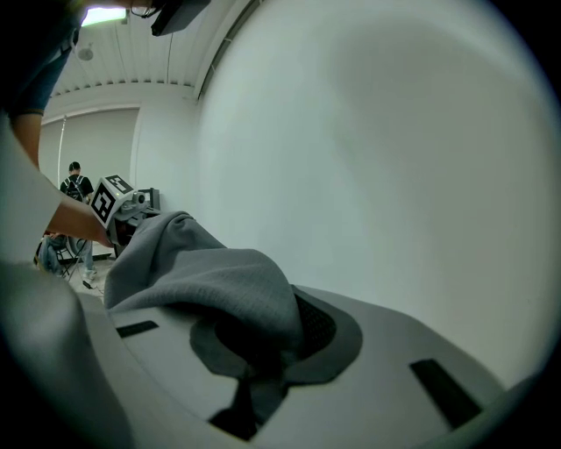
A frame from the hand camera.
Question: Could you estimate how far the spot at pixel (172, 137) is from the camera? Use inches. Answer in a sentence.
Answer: The spot at pixel (172, 137) lies at roughly 63.1 inches from the camera.

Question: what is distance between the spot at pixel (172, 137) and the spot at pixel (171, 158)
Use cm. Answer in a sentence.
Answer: As the crow flies, the spot at pixel (172, 137) to the spot at pixel (171, 158) is 37.1 centimeters.

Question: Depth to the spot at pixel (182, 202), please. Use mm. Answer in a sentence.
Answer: Along the camera's viewing axis, the spot at pixel (182, 202) is 1921 millimeters out.

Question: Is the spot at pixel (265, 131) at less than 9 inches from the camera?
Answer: No

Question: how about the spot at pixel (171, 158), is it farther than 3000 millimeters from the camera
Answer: No

